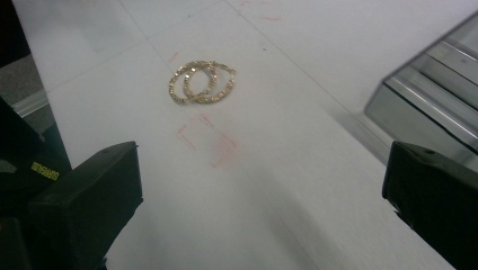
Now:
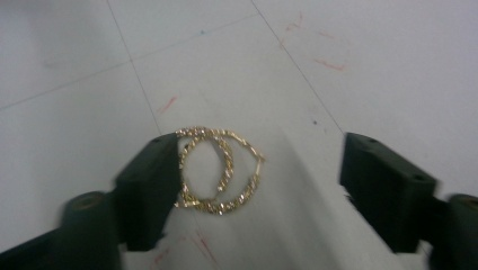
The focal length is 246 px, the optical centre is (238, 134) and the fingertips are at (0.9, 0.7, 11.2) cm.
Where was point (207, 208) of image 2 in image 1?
[204, 100]
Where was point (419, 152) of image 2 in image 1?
[330, 52]
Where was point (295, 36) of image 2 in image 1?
[247, 7]
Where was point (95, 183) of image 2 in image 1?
[135, 101]
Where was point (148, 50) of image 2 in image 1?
[157, 31]
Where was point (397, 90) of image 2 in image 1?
[314, 24]
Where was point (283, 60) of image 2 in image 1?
[241, 21]
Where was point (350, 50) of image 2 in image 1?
[282, 8]
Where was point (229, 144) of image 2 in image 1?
[213, 69]
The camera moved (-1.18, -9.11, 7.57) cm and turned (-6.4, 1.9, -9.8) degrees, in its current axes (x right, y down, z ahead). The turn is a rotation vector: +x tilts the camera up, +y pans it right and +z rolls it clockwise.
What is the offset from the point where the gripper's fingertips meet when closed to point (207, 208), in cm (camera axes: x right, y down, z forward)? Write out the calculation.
Match in image 1: (204, 100)
Lens distortion: small
Without the rotation = (204, 100) rotated by (6.4, -1.9, 9.8) degrees = (204, 65)
Parallax in y = 65 - 208 = -143 px
Pixels from centre = 65 - 134 = -69 px
Depth = (focal length * move down - pixels from centre * move ahead) / parallax = (246 * (-9.11) - (-69) * 7.57) / (-143) = (-2241.06 - (-522.33)) / (-143) = -1718.73 / (-143) = 12.0 cm
Right of the camera = (x - centre x) * depth / focal length = (207 - 238) * 12.0 / 246 = -1.5 cm
Down from the camera = (y - centre y) * depth / focal length = (208 - 134) * 12.0 / 246 = 3.6 cm
From the fingertips = (right, down, depth) - fingertips = (-1.5, 3.6, 12.0) - (0.9, 0.7, 11.2) = (-2.4, 2.9, 0.8) cm
Between the fingers? no
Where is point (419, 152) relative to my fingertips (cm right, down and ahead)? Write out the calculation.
Match in image 1: (330, 52)
Lens distortion: small
Without the rotation = (330, 52) rotated by (6.4, -1.9, 9.8) degrees = (340, 39)
Parallax in y = 39 - 152 = -113 px
Pixels from centre = 39 - 134 = -95 px
Depth = (focal length * move down - pixels from centre * move ahead) / parallax = (246 * (-9.11) - (-95) * 7.57) / (-113) = (-2241.06 - (-719.15)) / (-113) = -1521.91 / (-113) = 13.5 cm
Right of the camera: about 10.1 cm
Down from the camera: about 1.0 cm
From the fingertips = (right, down, depth) - fingertips = (10.1, 1.0, 13.5) - (0.9, 0.7, 11.2) = (9.2, 0.3, 2.3) cm
Between the fingers? no
